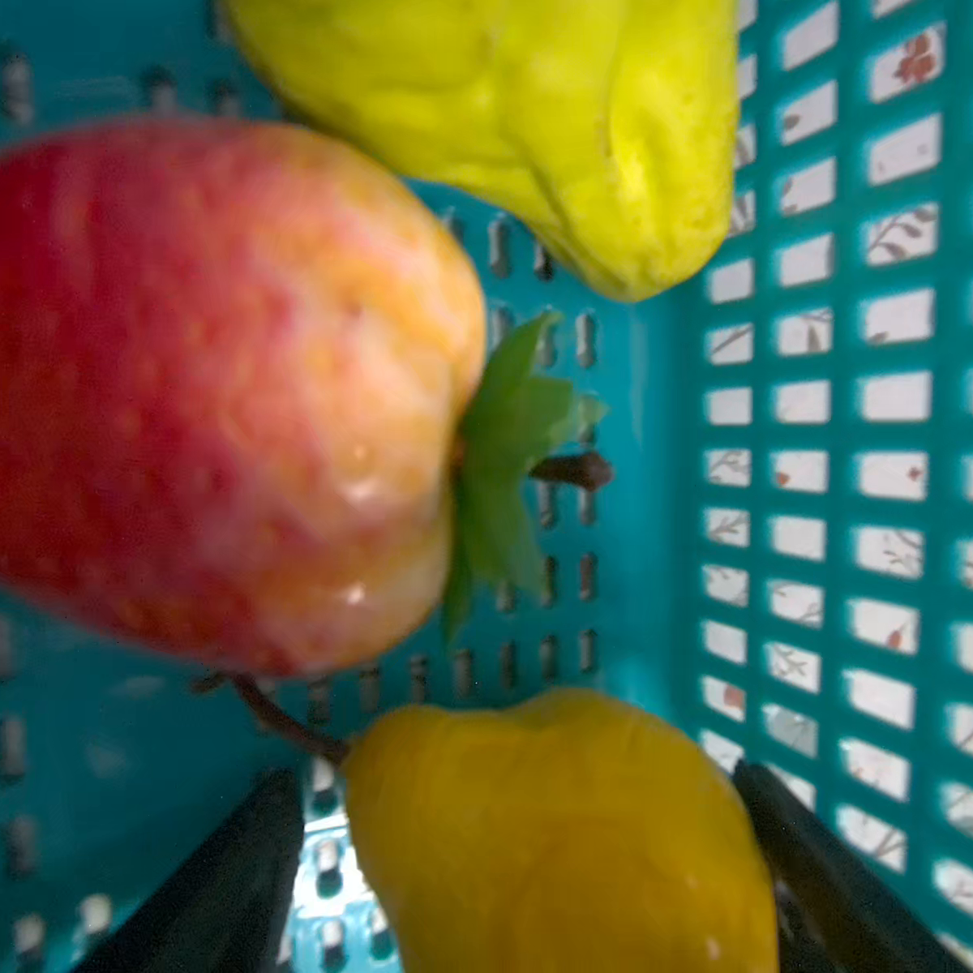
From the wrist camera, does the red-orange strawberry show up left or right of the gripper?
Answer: Left
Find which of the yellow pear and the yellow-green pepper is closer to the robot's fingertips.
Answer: The yellow pear
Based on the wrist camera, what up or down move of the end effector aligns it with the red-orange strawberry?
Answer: 2.9 in up
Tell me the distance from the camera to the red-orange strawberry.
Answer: Approximately 1.8 in
